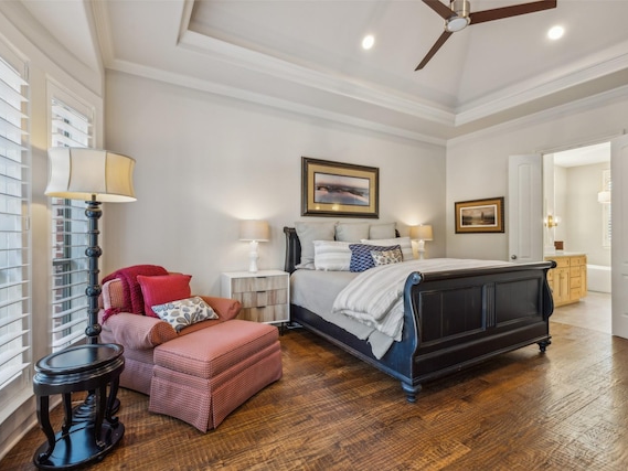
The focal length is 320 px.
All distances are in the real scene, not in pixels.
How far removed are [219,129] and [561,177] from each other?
8025 millimetres

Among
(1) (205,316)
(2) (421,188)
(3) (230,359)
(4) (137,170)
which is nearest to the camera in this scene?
(3) (230,359)

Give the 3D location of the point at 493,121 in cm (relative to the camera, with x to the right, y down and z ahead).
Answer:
(272, -172, 482)

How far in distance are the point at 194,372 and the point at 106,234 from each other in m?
1.97

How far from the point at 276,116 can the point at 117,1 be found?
1.98 meters

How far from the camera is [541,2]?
2345 millimetres

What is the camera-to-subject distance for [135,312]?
244 centimetres

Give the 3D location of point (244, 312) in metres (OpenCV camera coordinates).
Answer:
(-0.74, 0.82, 3.41)

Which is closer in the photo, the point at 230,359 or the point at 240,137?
the point at 230,359

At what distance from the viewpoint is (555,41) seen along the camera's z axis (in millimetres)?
3571

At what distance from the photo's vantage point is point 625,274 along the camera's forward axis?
3.59m

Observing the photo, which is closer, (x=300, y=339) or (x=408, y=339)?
(x=408, y=339)

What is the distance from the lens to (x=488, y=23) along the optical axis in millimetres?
3705

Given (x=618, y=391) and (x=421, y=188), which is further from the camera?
(x=421, y=188)

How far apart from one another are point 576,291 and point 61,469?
23.6ft

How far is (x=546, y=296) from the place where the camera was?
10.4ft

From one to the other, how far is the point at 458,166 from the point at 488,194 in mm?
781

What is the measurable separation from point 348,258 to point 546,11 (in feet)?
11.0

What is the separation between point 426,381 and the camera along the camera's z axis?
7.48ft

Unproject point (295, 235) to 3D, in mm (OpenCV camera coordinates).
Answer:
(-241, 0, 4106)

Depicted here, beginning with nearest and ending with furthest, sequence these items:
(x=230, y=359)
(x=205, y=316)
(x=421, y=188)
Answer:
(x=230, y=359), (x=205, y=316), (x=421, y=188)

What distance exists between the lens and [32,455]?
5.55 feet

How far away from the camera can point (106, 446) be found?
167 centimetres
